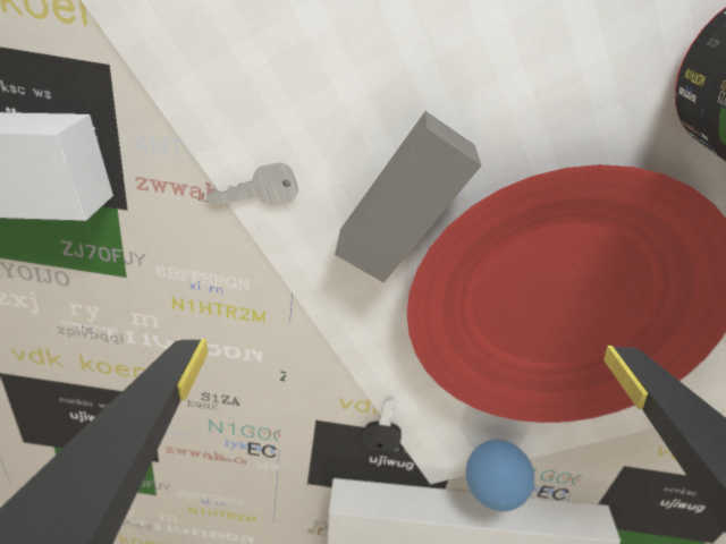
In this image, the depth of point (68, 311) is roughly 12.3in.
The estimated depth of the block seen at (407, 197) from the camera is 8.9in.
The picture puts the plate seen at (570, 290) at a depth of 10.8in.
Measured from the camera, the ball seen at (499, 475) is 12.4in away.
